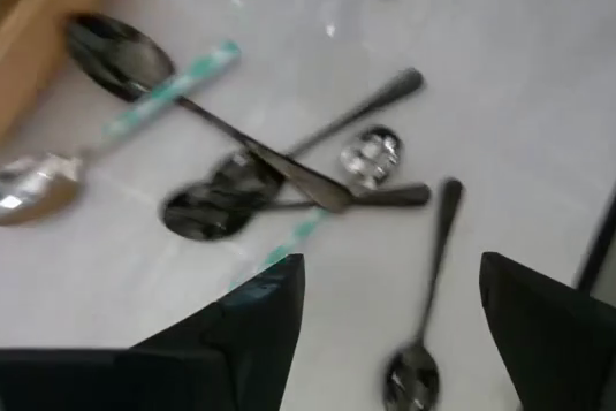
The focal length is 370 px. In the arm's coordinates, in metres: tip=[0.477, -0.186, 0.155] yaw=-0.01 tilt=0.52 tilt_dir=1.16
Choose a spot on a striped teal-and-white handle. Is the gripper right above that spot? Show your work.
Striped teal-and-white handle: at (213, 63)
Where the gripper would land: (321, 263)
Gap right in the image ~ -0.074 m
Gap up in the image ~ 0.131 m
Image right, in the arm's axes = (cos(yaw), sin(yaw)) = (cos(-0.01), sin(-0.01)) = (1.000, -0.010)
Image up, in the arm's axes = (-sin(yaw), cos(yaw)) = (0.010, 1.000)
Move = gap right * image right + gap up * image up = -0.074 * (1.000, -0.010) + 0.131 * (0.010, 1.000) = (-0.073, 0.132) m
Target = tip + move = (0.477, -0.186) + (-0.073, 0.132) = (0.404, -0.054) m
Length of the move = sqrt((-0.073)**2 + 0.132**2) = 0.151 m
Lined up (within 0.02 m)? 0.151 >= 0.02, so no
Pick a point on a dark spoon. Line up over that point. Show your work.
Dark spoon: at (412, 374)
Where the gripper would land: (321, 263)
Gap right in the image ~ 0.058 m
Gap up in the image ~ -0.071 m
Image right, in the arm's axes = (cos(yaw), sin(yaw)) = (cos(-0.01), sin(-0.01)) = (1.000, -0.010)
Image up, in the arm's axes = (-sin(yaw), cos(yaw)) = (0.010, 1.000)
Move = gap right * image right + gap up * image up = 0.058 * (1.000, -0.010) + (-0.071) * (0.010, 1.000) = (0.057, -0.072) m
Target = tip + move = (0.477, -0.186) + (0.057, -0.072) = (0.534, -0.258) m
Length of the move = sqrt(0.057**2 + (-0.072)**2) = 0.092 m
Lined up before the move (within 0.02 m)? 0.092 >= 0.02, so no
